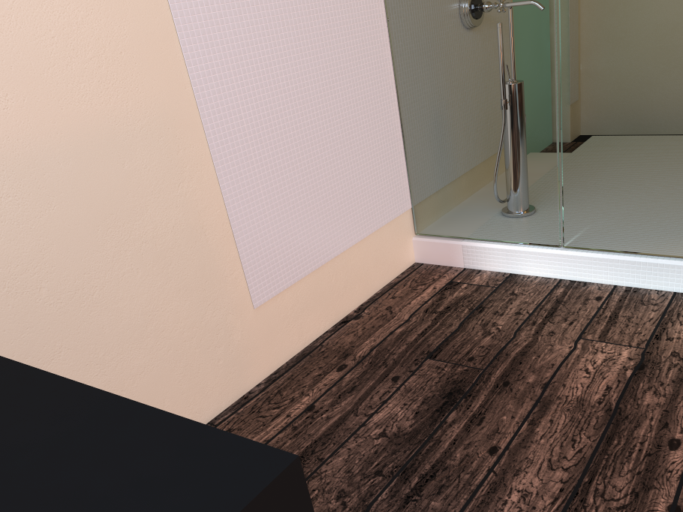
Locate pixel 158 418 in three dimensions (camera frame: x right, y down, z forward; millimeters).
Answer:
(-202, 180, 733)

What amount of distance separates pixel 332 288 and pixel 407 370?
502 millimetres

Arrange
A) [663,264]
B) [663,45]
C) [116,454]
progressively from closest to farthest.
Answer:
[116,454], [663,45], [663,264]

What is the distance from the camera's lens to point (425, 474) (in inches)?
68.2

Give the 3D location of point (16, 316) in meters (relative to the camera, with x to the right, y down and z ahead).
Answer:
(-0.75, 0.14, 1.55)

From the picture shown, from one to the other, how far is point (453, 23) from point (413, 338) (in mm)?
1184

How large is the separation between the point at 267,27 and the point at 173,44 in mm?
390

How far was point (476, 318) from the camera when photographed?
8.12ft

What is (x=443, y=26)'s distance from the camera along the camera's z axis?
2549mm

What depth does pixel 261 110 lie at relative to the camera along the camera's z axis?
7.03 ft

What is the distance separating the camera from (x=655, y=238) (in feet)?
7.93

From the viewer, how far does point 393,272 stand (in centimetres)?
292

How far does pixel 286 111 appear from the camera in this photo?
224 cm

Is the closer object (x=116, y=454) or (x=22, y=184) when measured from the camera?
(x=116, y=454)

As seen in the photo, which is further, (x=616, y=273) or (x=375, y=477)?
(x=616, y=273)

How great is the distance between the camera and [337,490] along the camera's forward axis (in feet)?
5.67

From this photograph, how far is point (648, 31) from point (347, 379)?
1495 mm

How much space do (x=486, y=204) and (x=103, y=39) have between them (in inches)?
64.2

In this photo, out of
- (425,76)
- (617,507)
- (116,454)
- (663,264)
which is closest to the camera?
(116,454)

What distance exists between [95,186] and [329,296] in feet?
3.55

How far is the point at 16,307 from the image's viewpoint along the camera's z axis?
155 centimetres

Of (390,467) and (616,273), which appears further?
(616,273)

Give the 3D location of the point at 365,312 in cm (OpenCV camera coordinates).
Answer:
(10, 23, 266)
